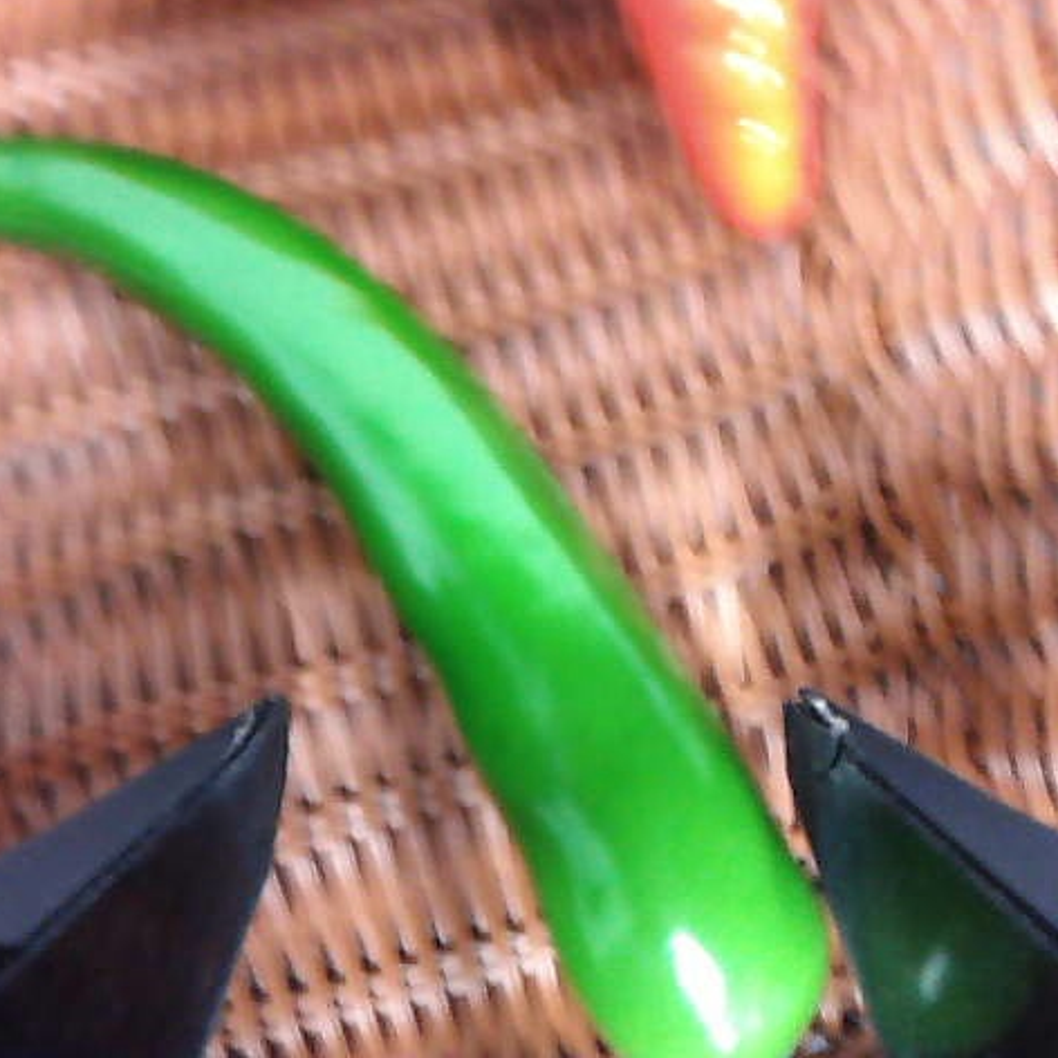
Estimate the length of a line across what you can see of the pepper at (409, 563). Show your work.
Real size ≈ 13.4 cm
Endpoints: (23, 139), (815, 1009)
Size in pixels = √((815 − 23)² + (1009 − 139)²) = 1177 px
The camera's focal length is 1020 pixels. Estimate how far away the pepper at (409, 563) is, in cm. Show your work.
Depth = focal length × real size ÷ size in pixels = 1020 × 13.4 ÷ 1177 = 11.6 cm
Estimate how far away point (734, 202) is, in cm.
13.4
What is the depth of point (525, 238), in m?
0.145
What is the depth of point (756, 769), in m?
0.106
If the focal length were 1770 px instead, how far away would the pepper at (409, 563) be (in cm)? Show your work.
Depth = focal length × real size ÷ size in pixels = 1770 × 13.4 ÷ 1177 = 20.2 cm
